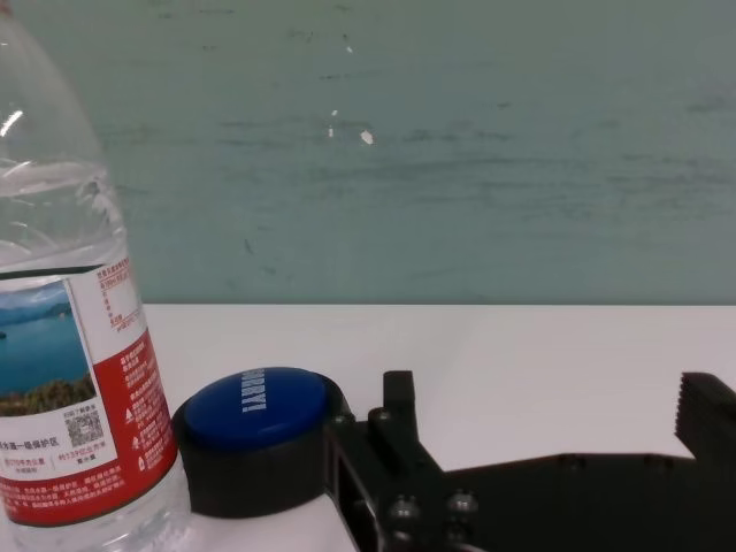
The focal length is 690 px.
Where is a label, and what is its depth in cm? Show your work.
Position in the image: (87, 443)
Edge pixels: (43, 286), (99, 514)
Size in pixels = √((99 − 43)² + (514 − 286)²) = 235 px
Physical size ≈ 8.1 cm
Depth = focal length × physical size ÷ size in pixels = 690 × 8.1 ÷ 235 = 23.8 cm
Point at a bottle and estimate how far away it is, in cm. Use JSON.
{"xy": [93, 482], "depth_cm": 23.6}
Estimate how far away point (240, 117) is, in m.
0.503
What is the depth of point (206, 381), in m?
0.424
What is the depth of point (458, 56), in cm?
44.7
